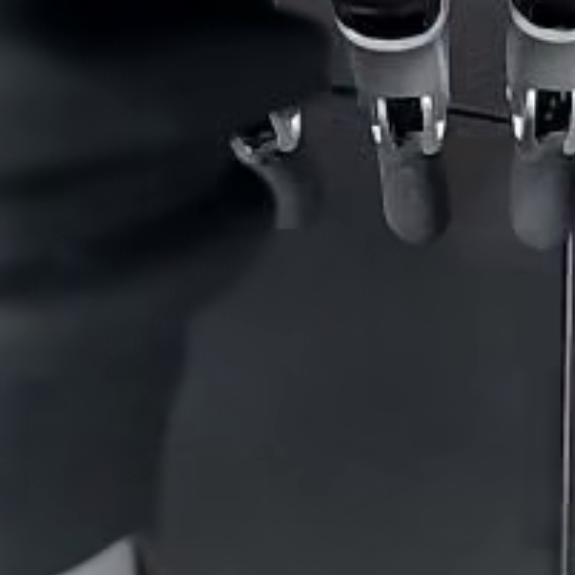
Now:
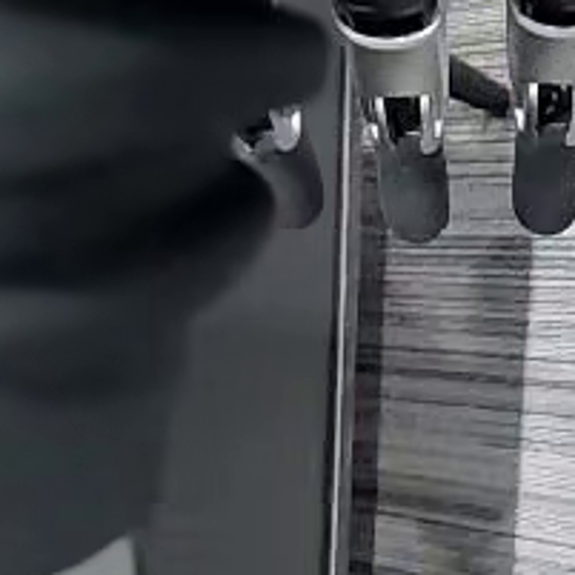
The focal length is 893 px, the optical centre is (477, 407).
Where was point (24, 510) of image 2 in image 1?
on the gripper
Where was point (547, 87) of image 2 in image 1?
on the gripper
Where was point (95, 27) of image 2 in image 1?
on the gripper
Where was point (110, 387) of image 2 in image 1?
on the gripper
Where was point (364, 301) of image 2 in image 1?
out of view
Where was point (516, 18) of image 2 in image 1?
on the gripper
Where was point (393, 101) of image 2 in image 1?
on the gripper
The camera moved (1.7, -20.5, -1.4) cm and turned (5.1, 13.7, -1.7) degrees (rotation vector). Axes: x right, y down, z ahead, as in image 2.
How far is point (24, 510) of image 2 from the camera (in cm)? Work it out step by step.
Same point in image 1: it moves with the camera, so can't triangulate
Depth by eye ≈ 6.6 cm
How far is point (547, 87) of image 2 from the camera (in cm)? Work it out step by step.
Same point in image 1: it moves with the camera, so can't triangulate
Depth by eye ≈ 14.6 cm
